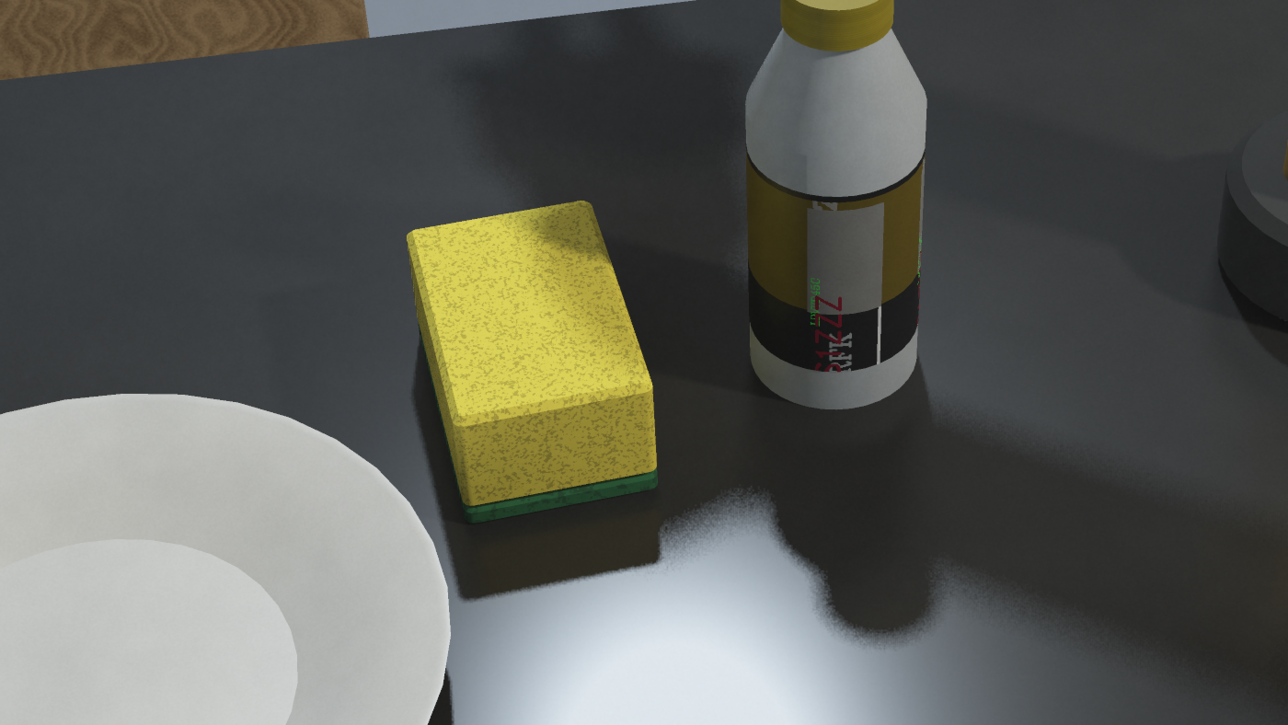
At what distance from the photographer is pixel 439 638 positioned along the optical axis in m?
0.66

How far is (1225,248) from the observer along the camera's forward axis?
30.61 inches

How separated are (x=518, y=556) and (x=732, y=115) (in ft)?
0.68

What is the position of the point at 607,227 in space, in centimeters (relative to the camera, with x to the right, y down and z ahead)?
(-1.1, -4.3, 81.5)

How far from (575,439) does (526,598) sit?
46mm

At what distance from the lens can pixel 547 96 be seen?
86.8cm

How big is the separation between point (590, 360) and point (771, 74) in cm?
9.3

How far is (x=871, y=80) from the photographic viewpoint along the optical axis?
68.2cm

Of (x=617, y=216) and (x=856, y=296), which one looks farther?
(x=617, y=216)

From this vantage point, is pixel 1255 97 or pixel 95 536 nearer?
pixel 95 536

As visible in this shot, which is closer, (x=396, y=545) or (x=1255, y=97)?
(x=396, y=545)

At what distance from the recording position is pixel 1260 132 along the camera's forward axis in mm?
781

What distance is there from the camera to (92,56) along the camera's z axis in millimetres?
1944

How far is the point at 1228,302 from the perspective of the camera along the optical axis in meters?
0.78

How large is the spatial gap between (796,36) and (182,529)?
218 mm

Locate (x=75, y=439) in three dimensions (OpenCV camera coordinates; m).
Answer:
(-0.161, 0.022, 0.731)

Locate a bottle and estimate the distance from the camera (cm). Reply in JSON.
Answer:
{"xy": [834, 206], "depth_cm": 69.8}

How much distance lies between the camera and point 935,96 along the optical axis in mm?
859
